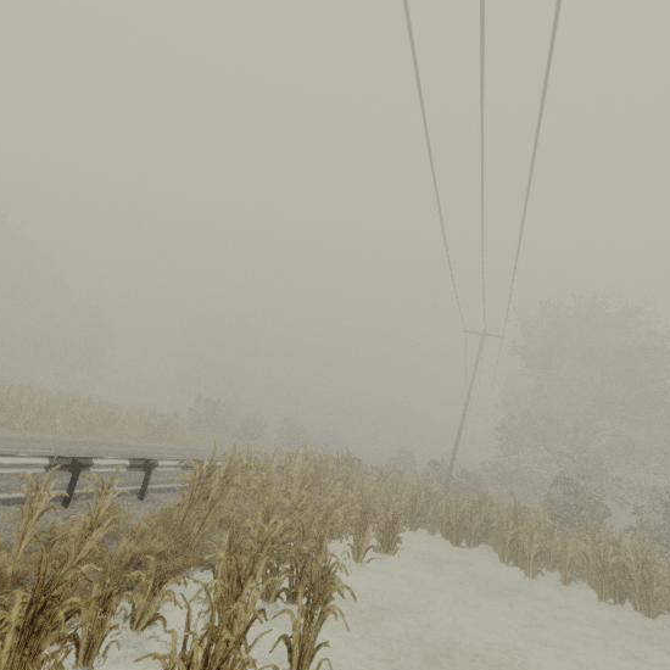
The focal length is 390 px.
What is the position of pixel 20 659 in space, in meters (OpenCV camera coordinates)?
(-2.46, 2.54, 2.94)

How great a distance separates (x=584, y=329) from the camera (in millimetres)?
30799

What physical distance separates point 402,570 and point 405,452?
83.0 feet

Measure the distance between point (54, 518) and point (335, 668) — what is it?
5516 millimetres

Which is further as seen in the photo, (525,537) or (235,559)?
(525,537)

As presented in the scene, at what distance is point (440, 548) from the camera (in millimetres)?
13848

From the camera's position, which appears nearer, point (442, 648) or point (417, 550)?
point (442, 648)

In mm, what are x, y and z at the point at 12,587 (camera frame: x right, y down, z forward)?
(-3852, 3027, 4501)

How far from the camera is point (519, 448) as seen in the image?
28.9 m

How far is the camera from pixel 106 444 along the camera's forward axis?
1563 centimetres

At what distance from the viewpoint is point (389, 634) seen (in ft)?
23.9

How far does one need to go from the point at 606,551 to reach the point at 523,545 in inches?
82.2

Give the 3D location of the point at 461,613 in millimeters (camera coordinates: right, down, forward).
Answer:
(2923, 6514, 9141)

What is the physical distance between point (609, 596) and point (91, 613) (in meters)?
13.0

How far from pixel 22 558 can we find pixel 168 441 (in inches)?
738

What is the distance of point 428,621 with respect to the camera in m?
8.24

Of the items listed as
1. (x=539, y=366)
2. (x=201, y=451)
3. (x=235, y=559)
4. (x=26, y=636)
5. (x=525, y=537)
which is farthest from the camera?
(x=539, y=366)

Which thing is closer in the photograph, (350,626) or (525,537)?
(350,626)

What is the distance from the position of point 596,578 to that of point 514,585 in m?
2.18

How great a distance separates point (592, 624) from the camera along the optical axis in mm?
9796

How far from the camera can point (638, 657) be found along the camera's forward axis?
8.55m

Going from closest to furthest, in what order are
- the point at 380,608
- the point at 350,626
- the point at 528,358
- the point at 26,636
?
the point at 26,636 → the point at 350,626 → the point at 380,608 → the point at 528,358
